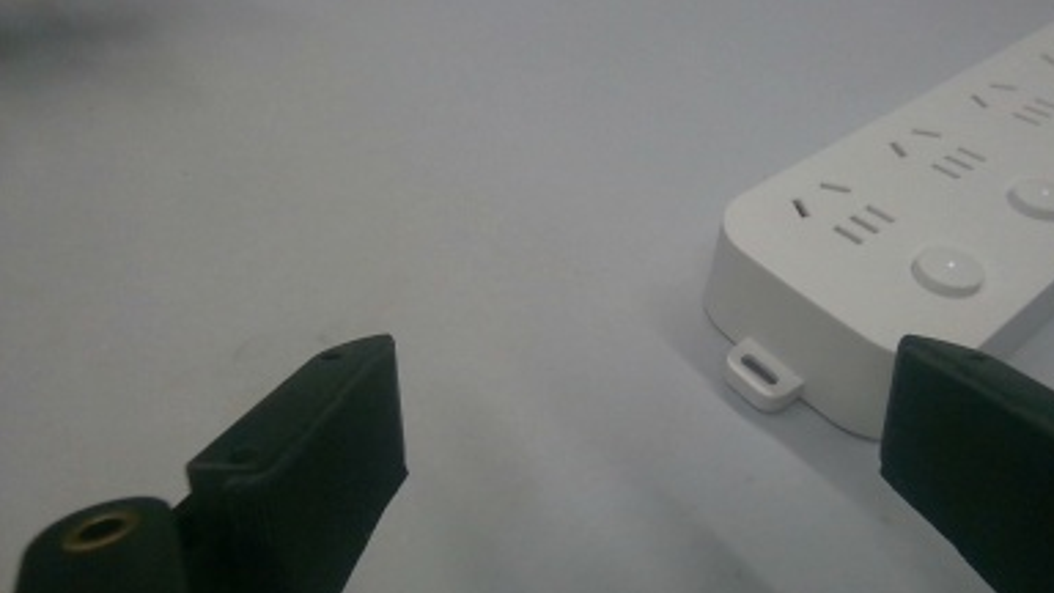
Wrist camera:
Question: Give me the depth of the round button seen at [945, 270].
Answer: It's roughly 13 cm from the lens.

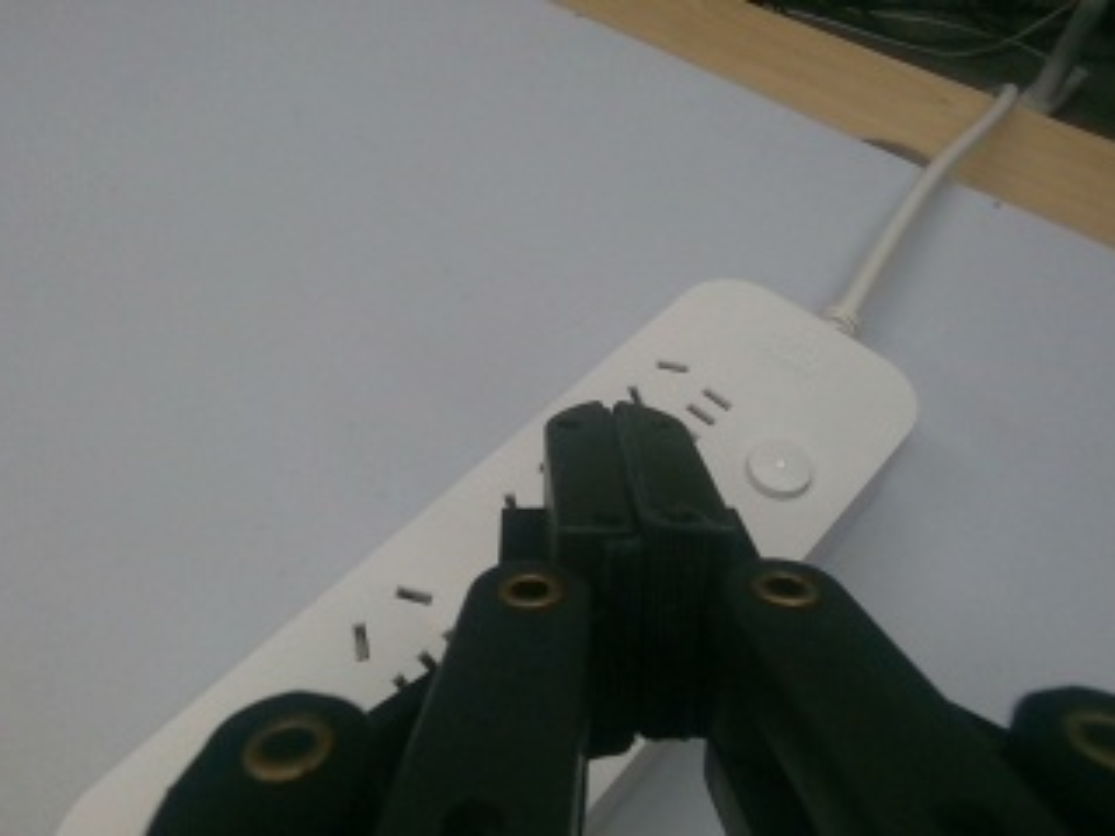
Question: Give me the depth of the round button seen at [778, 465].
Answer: It's roughly 17 cm from the lens.

